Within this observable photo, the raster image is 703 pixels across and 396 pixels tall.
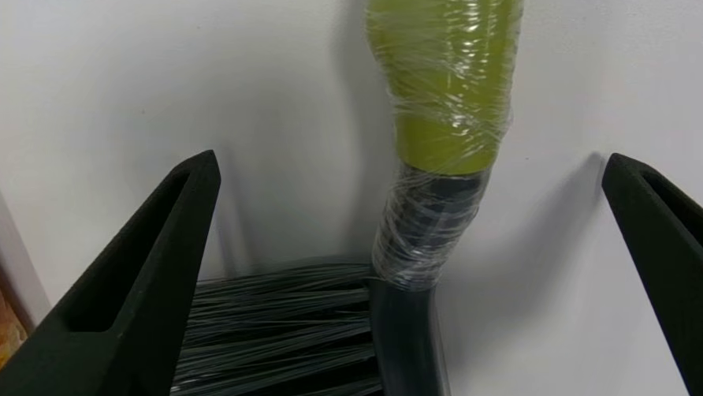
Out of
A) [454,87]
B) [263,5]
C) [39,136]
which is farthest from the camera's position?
[39,136]

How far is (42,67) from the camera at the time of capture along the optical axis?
127mm

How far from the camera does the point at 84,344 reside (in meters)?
0.072

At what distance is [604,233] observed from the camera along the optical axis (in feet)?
0.450

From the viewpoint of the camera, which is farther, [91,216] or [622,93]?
[91,216]

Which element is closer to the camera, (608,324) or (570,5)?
(570,5)

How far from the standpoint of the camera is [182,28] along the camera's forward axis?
0.389 feet

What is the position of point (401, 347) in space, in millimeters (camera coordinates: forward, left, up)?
(114, -11, -34)

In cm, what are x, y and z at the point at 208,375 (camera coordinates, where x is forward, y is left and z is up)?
(13.0, 3.6, -4.5)

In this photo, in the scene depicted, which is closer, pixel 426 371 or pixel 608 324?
pixel 426 371

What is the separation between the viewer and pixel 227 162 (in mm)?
136

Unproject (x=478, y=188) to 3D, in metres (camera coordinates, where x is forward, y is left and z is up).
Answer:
(0.101, -0.026, 0.002)

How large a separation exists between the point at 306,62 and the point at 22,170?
0.283ft

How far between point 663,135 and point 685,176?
0.048ft

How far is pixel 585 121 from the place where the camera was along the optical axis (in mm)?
121

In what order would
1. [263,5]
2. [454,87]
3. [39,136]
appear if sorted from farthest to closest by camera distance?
[39,136], [263,5], [454,87]

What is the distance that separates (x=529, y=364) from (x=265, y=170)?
0.353ft

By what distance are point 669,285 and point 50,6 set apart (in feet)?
0.472

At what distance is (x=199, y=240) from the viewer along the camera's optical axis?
10.8 cm

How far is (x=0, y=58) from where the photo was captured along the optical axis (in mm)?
127

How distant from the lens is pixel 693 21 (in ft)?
0.350

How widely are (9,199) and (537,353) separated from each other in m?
0.166

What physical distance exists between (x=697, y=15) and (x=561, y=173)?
46 mm
